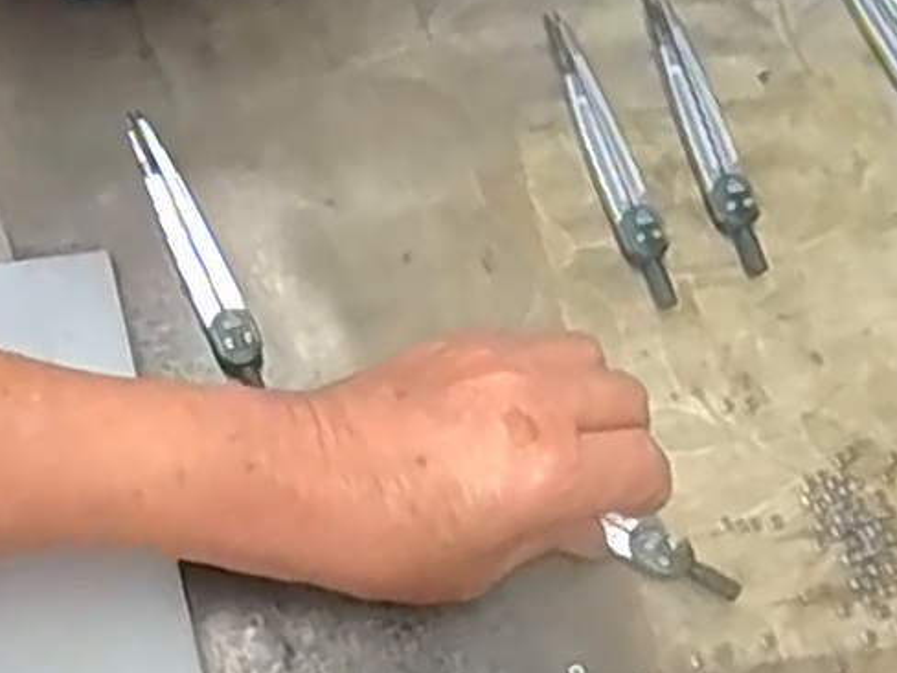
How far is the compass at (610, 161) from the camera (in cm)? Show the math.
Edge pixels: (545, 16), (676, 307)
Physical size ~ 10.8 cm
Size in pixels = sqrt((676 - 545)**2 + (307 - 16)**2) = 319 px
Focal length ~ 1270 px
Distance from the camera = focal length * physical size / size in pixels = 1270 * 10.8 / 319 = 43.0 cm
